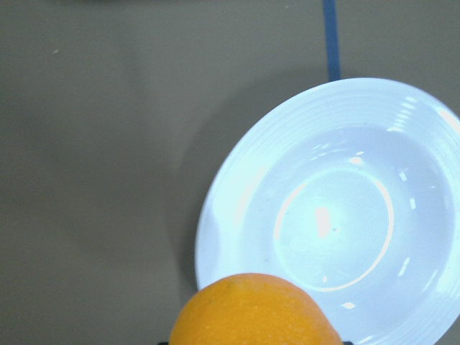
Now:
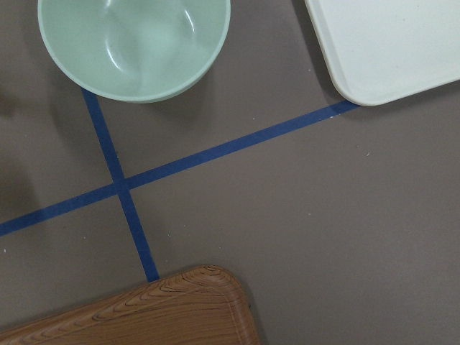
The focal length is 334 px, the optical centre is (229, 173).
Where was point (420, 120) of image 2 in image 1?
[151, 22]
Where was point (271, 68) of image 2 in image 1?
out of view
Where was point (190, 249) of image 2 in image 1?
out of view
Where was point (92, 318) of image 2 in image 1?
out of view
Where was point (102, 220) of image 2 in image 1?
out of view
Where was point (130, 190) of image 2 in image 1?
out of view
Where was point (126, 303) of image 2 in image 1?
out of view
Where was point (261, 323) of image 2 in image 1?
out of view
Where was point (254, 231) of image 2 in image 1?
out of view
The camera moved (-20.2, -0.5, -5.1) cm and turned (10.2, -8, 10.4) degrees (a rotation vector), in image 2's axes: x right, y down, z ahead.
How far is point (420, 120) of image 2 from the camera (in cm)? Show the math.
Match in image 1: (151, 22)
Lens distortion: small
With the camera's turn undone = (151, 22) rotated by (-10.2, 8, -10.4) degrees = (183, 102)
Disparity in x = 183 - 420 = -237 px
Pixels from centre = 183 - 229 = -46 px
Depth = (focal length * move right - pixels from centre * move ahead) / disparity = (334 * (-20.2) - (-46) * (-5.1)) / (-237) = (-6746.8 - 234.6) / (-237) = -6981.4 / (-237) = 29.5 cm
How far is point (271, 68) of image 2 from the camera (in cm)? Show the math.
Match in image 1: out of view, so can't triangulate
Depth by eye ~ 29.2 cm
